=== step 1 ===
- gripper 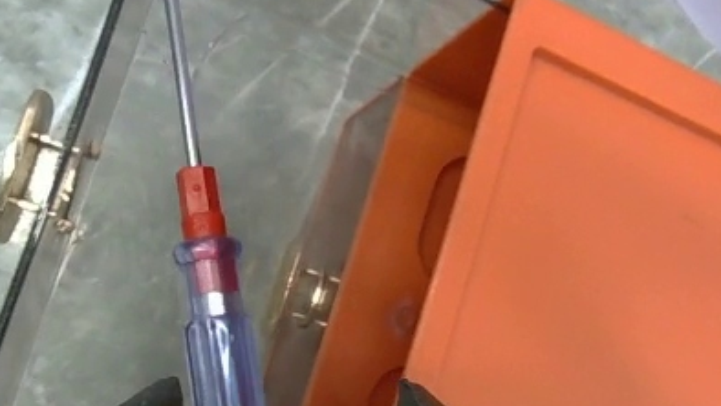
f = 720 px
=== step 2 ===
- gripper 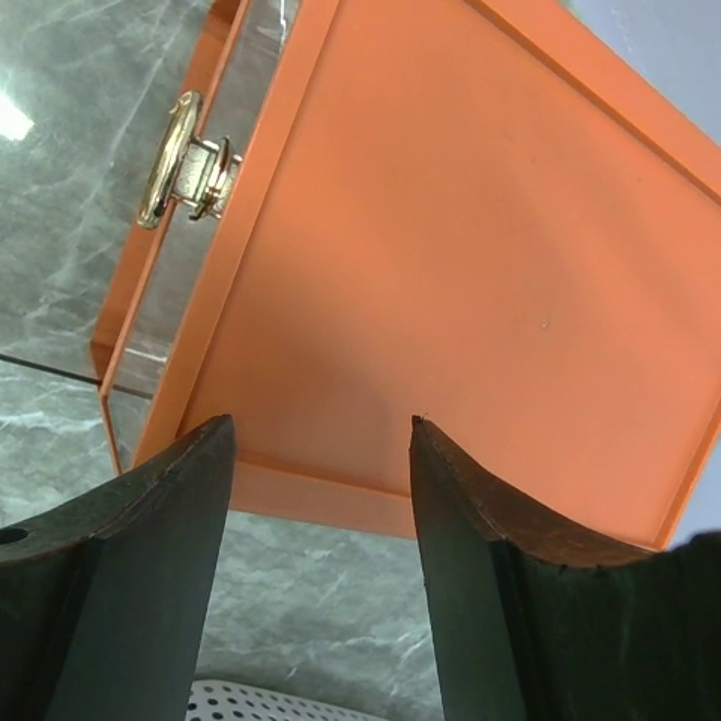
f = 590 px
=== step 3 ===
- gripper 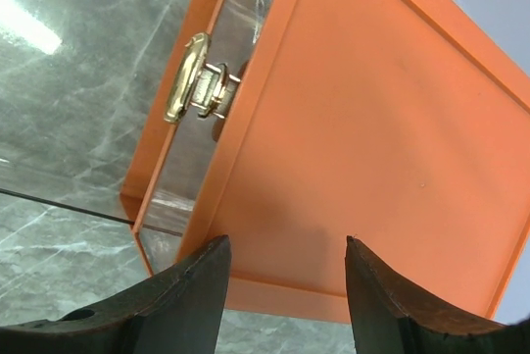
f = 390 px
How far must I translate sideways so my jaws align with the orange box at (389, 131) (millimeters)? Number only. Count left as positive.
-47
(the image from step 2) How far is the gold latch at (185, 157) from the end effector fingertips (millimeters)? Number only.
83
